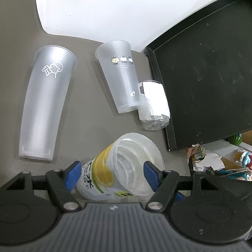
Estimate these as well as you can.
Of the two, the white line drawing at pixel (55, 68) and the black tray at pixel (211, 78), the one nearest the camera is the white line drawing.
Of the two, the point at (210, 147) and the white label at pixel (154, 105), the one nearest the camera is the white label at pixel (154, 105).
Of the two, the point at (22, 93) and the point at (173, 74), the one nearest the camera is the point at (22, 93).
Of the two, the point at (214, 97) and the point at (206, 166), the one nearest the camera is the point at (214, 97).
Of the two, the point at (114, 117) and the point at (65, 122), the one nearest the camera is the point at (65, 122).
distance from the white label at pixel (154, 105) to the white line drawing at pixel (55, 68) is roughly 20.4 centimeters
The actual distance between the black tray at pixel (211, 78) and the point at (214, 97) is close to 5.3 centimeters.
